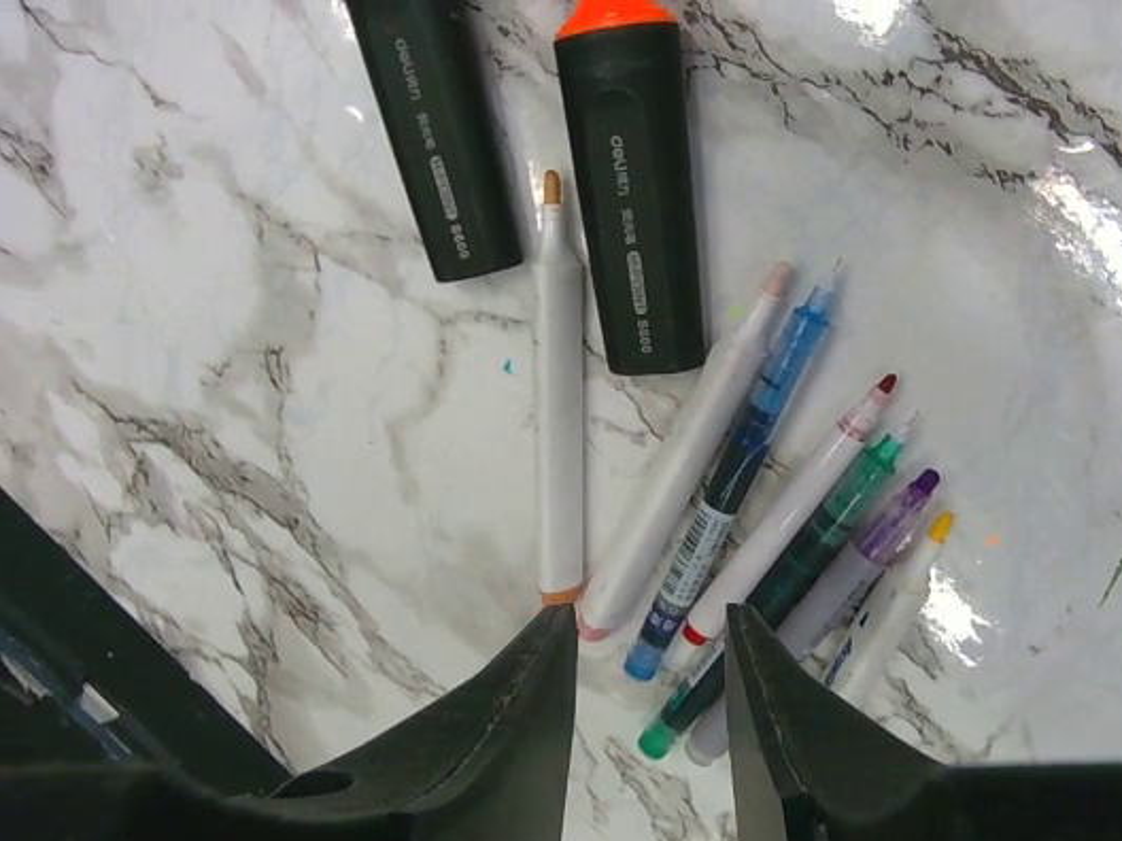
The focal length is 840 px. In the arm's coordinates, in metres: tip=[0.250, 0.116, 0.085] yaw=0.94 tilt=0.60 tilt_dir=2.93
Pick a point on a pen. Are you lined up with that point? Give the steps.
Pen: pixel (736, 359)
Going straight down, the gripper lands at: (727, 513)
Error right in the picture ≈ 0.002 m
Error up in the picture ≈ 0.039 m
Picture right, in the arm's axes = (cos(yaw), sin(yaw)) = (cos(0.94), sin(0.94)) = (0.590, 0.808)
Picture up, in the arm's axes = (-sin(yaw), cos(yaw)) = (-0.808, 0.590)
Move = error right · picture right + error up · picture up = 0.002 · (0.590, 0.808) + 0.039 · (-0.808, 0.590) = (-0.030, 0.025) m
Goal = tip + move = (0.250, 0.116) + (-0.030, 0.025) = (0.220, 0.141) m
Length of the move = √((-0.030)² + 0.025²) = 0.039 m
Lined up (within 0.02 m)? 0.039 ≥ 0.02, so no
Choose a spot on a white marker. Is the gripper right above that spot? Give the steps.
White marker: pixel (840, 444)
Going straight down, the gripper lands at: (727, 513)
Error right in the picture ≈ 0.027 m
Error up in the picture ≈ 0.019 m
Picture right, in the arm's axes = (cos(yaw), sin(yaw)) = (cos(0.94), sin(0.94)) = (0.590, 0.808)
Picture up, in the arm's axes = (-sin(yaw), cos(yaw)) = (-0.808, 0.590)
Move = error right · picture right + error up · picture up = 0.027 · (0.590, 0.808) + 0.019 · (-0.808, 0.590) = (0.001, 0.033) m
Goal = tip + move = (0.250, 0.116) + (0.001, 0.033) = (0.251, 0.149) m
Length of the move = √(0.001² + 0.033²) = 0.033 m
Lined up (within 0.02 m)? 0.033 ≥ 0.02, so no
